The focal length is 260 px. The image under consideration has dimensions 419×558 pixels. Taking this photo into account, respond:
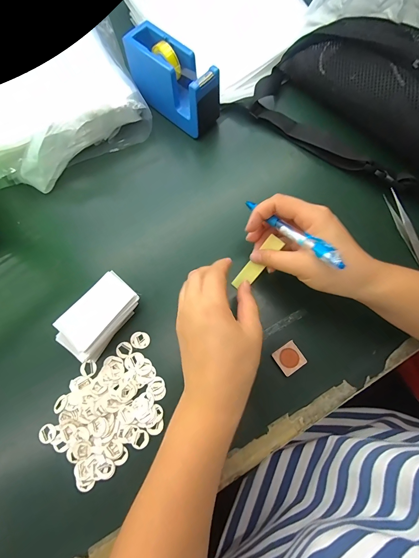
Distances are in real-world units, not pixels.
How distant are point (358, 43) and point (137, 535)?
22.48 inches

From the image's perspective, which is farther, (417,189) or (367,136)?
(367,136)

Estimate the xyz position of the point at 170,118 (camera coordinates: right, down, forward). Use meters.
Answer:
(-0.057, -0.233, 0.383)

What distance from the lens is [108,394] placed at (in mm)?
282

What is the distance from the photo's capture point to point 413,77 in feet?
1.03

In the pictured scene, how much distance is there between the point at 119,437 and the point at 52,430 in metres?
0.07

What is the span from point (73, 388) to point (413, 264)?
43.0 cm

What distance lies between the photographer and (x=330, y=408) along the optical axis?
28.6 cm

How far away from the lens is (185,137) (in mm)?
386

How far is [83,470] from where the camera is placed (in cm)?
26.7

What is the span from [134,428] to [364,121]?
492mm

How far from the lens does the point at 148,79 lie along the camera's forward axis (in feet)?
1.17

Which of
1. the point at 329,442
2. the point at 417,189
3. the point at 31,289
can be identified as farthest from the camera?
the point at 31,289

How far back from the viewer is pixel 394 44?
31.7 centimetres

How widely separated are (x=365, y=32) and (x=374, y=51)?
33mm

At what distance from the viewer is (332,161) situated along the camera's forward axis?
0.36m

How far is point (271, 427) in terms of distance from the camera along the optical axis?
0.28 m

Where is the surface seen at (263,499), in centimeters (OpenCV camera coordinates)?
(6.6, 27.0, 32.3)

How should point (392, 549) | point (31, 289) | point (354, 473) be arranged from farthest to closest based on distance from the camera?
1. point (31, 289)
2. point (354, 473)
3. point (392, 549)

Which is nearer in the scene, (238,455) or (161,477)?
(161,477)

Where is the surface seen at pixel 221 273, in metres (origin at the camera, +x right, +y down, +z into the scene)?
(0.011, -0.006, 0.252)

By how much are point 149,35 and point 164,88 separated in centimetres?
6.7

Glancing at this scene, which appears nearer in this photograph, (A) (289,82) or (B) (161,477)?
(B) (161,477)
